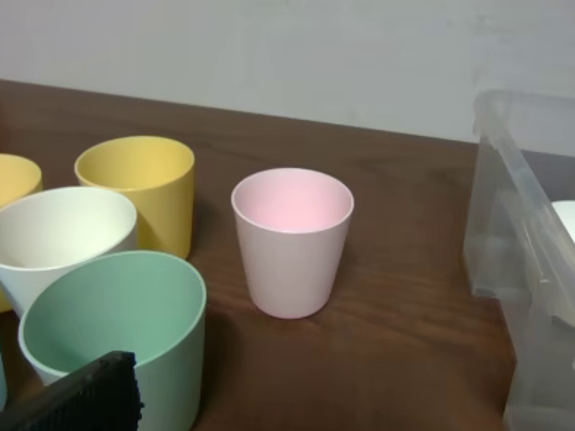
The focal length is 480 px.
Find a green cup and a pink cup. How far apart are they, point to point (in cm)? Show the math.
Green cup: pixel (123, 304), depth ~ 25.4 cm
Pink cup: pixel (291, 203), depth ~ 34.2 cm
Difference in the image plane ~ 9.6 cm
Depth difference = 34.2 - 25.4 = 8.8 cm
Distance = sqrt(difference in the image plane**2 + depth difference**2) = sqrt(9.6**2 + 8.8**2) = 13.0 cm
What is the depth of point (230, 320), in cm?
32.5
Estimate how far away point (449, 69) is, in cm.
56.7
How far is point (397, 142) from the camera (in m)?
0.595
